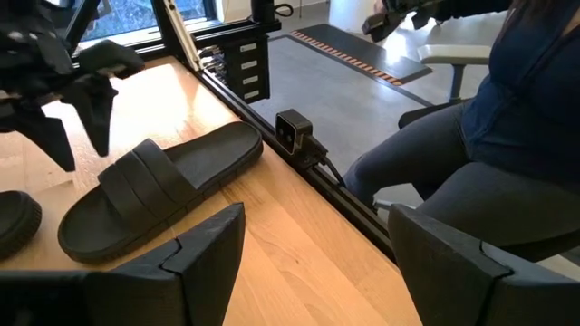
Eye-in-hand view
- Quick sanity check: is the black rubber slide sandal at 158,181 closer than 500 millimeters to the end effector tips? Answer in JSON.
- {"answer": true}
